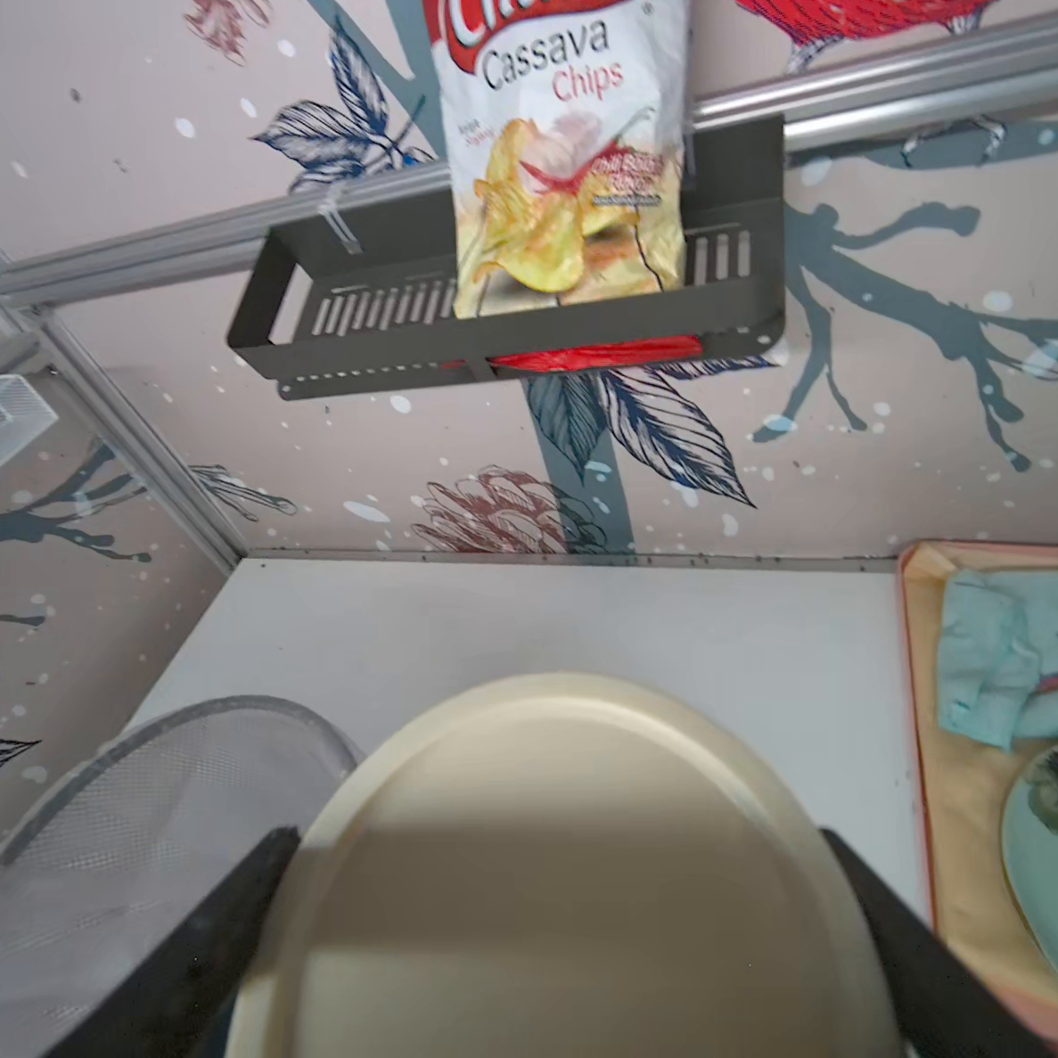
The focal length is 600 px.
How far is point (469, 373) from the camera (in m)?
0.428
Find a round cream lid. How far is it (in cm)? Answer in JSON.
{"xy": [535, 810], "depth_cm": 8.9}
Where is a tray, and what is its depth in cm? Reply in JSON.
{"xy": [380, 335], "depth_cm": 40.5}
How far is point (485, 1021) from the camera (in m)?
0.079
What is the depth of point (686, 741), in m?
0.087
